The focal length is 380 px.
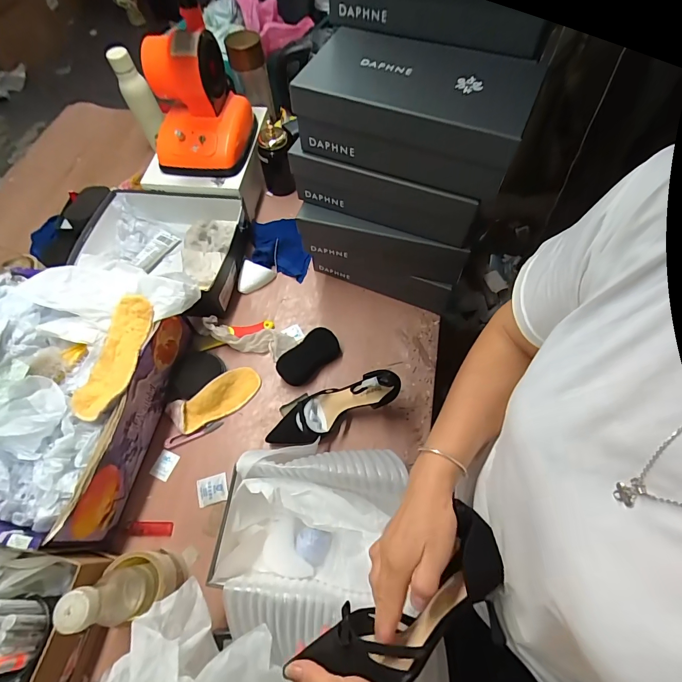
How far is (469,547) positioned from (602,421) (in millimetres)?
202

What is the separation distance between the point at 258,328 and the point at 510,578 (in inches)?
23.09

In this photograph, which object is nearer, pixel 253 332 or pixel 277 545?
pixel 277 545

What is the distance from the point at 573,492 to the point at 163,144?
0.90 meters

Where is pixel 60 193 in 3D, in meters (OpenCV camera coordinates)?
(-0.763, -0.402, 1.024)

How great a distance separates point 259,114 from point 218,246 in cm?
36.4

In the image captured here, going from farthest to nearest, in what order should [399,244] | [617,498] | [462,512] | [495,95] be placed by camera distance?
[399,244] > [495,95] > [462,512] > [617,498]

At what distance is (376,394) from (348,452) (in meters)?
0.11

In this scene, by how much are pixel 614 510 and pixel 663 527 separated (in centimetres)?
2.8

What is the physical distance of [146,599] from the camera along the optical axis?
0.50 metres

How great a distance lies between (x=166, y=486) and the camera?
2.084 ft

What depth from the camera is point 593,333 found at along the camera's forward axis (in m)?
0.25

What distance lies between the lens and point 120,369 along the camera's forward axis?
57.4 centimetres

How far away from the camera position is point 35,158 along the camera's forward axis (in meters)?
0.96

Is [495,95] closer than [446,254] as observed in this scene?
Yes

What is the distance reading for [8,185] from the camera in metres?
0.95

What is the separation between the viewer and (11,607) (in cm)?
44.9

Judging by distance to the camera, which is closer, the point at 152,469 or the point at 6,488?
the point at 6,488

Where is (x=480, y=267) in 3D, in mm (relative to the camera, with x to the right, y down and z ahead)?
(448, -237, 1212)

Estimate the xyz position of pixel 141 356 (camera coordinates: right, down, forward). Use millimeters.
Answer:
(-313, 25, 591)

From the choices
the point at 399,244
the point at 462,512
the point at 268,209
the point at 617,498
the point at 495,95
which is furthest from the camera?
the point at 268,209

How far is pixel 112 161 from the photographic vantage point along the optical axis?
3.422 feet

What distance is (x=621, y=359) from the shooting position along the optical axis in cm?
23.1
